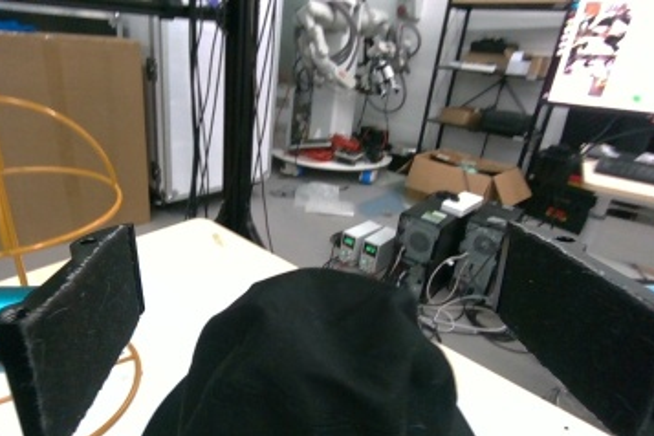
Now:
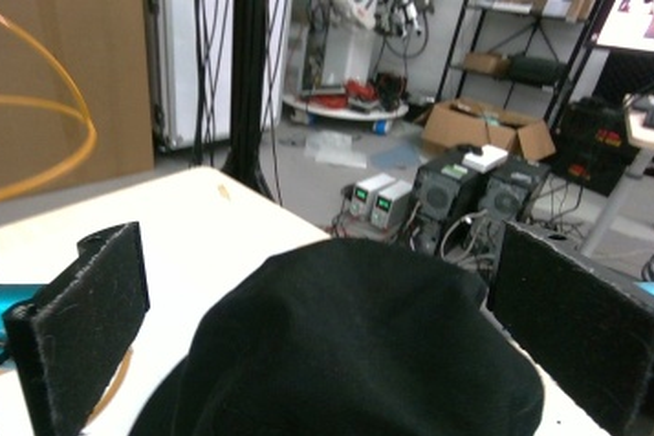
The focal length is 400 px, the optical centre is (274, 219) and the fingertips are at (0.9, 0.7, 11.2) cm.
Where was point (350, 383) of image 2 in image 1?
[305, 356]
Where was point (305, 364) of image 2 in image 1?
[275, 344]
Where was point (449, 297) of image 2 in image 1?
[381, 306]
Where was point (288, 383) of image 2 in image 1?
[263, 357]
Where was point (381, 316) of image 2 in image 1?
[334, 320]
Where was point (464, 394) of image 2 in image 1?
[383, 364]
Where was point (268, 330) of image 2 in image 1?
[250, 328]
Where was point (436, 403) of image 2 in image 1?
[363, 370]
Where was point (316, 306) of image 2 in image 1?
[284, 313]
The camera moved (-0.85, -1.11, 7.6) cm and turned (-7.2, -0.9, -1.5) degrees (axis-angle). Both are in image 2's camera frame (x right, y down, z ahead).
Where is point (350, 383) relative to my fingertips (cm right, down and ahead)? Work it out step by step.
Same point in image 1: (305, 356)
Lens distortion: small
Corrected for the turn = (305, 356) rotated by (7.2, 0.9, 1.5) degrees = (307, 303)
Shift in y = 303 - 383 = -80 px
Pixels from centre = 303 - 219 = 84 px
Depth = (focal length * move down - pixels from centre * move ahead) / shift = (400 * (-1.11) - 84 * 7.6) / (-80) = (-444 - 638.4) / (-80) = -1082.4 / (-80) = 13.5 cm
Right of the camera = (x - centre x) * depth / focal length = (350 - 274) * 13.5 / 400 = 2.6 cm
Down from the camera = (y - centre y) * depth / focal length = (383 - 219) * 13.5 / 400 = 5.5 cm
From the fingertips = (right, down, depth) - fingertips = (2.6, 5.5, 13.5) - (0.9, 0.7, 11.2) = (1.7, 4.8, 2.3) cm
Between the fingers? no
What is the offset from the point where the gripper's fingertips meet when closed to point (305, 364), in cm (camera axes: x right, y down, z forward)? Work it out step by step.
Same point in image 1: (275, 344)
Lens distortion: small
Corrected for the turn = (275, 344) rotated by (7.2, 0.9, 1.5) degrees = (279, 291)
Shift in y = 291 - 364 = -73 px
Pixels from centre = 291 - 219 = 72 px
Depth = (focal length * move down - pixels from centre * move ahead) / shift = (400 * (-1.11) - 72 * 7.6) / (-73) = (-444 - 547.2) / (-73) = -991.2 / (-73) = 13.6 cm
Right of the camera = (x - centre x) * depth / focal length = (305 - 274) * 13.6 / 400 = 1.1 cm
Down from the camera = (y - centre y) * depth / focal length = (364 - 219) * 13.6 / 400 = 4.9 cm
From the fingertips = (right, down, depth) - fingertips = (1.1, 4.9, 13.6) - (0.9, 0.7, 11.2) = (0.2, 4.2, 2.4) cm
Between the fingers? no
